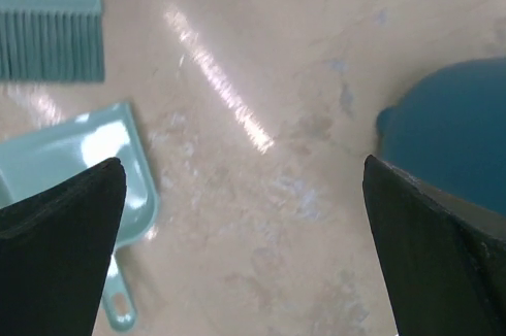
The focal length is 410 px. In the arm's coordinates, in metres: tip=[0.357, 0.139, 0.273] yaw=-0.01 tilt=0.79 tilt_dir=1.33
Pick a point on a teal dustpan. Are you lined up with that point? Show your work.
Teal dustpan: pixel (74, 163)
Where the gripper would land if lowered vertically: (187, 107)
Offset right in the image ~ -0.108 m
Offset up in the image ~ -0.053 m
Image right, in the arm's axes = (cos(yaw), sin(yaw)) = (cos(-0.01), sin(-0.01)) = (1.000, -0.010)
Image up, in the arm's axes = (-sin(yaw), cos(yaw)) = (0.010, 1.000)
Move = offset right * image right + offset up * image up = -0.108 * (1.000, -0.010) + (-0.053) * (0.010, 1.000) = (-0.109, -0.052) m
New position = tip + move = (0.357, 0.139) + (-0.109, -0.052) = (0.248, 0.087) m
Length of the move = sqrt((-0.109)**2 + (-0.052)**2) = 0.121 m
Lined up (within 0.02 m)? 0.121 >= 0.02, so no
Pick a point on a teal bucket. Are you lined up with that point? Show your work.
Teal bucket: pixel (487, 142)
Where the gripper would land if lowered vertically: (187, 107)
Offset right in the image ~ 0.195 m
Offset up in the image ~ -0.016 m
Image right, in the arm's axes = (cos(yaw), sin(yaw)) = (cos(-0.01), sin(-0.01)) = (1.000, -0.010)
Image up, in the arm's axes = (-sin(yaw), cos(yaw)) = (0.010, 1.000)
Move = offset right * image right + offset up * image up = 0.195 * (1.000, -0.010) + (-0.016) * (0.010, 1.000) = (0.195, -0.018) m
New position = tip + move = (0.357, 0.139) + (0.195, -0.018) = (0.552, 0.121) m
Length of the move = sqrt(0.195**2 + (-0.018)**2) = 0.196 m
Lined up (within 0.02 m)? 0.196 >= 0.02, so no
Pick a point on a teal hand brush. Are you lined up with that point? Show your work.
Teal hand brush: pixel (30, 13)
Where the gripper would land if lowered vertically: (187, 107)
Offset right in the image ~ -0.139 m
Offset up in the image ~ 0.088 m
Image right, in the arm's axes = (cos(yaw), sin(yaw)) = (cos(-0.01), sin(-0.01)) = (1.000, -0.010)
Image up, in the arm's axes = (-sin(yaw), cos(yaw)) = (0.010, 1.000)
Move = offset right * image right + offset up * image up = -0.139 * (1.000, -0.010) + 0.088 * (0.010, 1.000) = (-0.138, 0.089) m
New position = tip + move = (0.357, 0.139) + (-0.138, 0.089) = (0.219, 0.228) m
Length of the move = sqrt((-0.138)**2 + 0.089**2) = 0.164 m
Lined up (within 0.02 m)? 0.164 >= 0.02, so no
